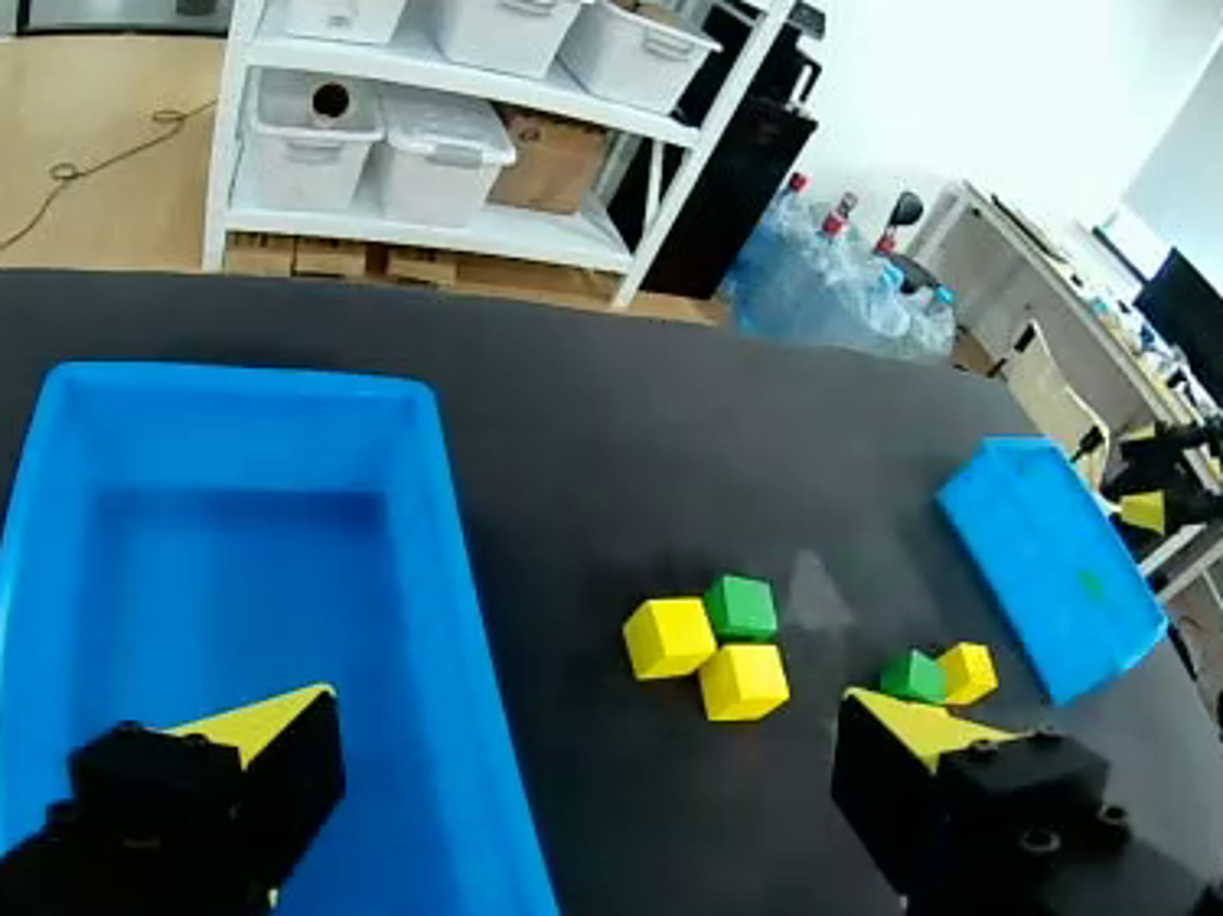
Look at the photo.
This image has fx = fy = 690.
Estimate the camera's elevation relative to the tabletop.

0.277 m.

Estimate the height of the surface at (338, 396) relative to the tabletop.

0.068 m.

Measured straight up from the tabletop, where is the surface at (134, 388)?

0.066 m.

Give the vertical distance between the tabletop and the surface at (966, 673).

0.028 m.

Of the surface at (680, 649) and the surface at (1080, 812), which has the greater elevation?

The surface at (1080, 812).

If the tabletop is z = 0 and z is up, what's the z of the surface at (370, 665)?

0.000 m.

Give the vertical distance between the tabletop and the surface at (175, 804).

0.197 m.

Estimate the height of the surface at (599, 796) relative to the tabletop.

0.000 m.

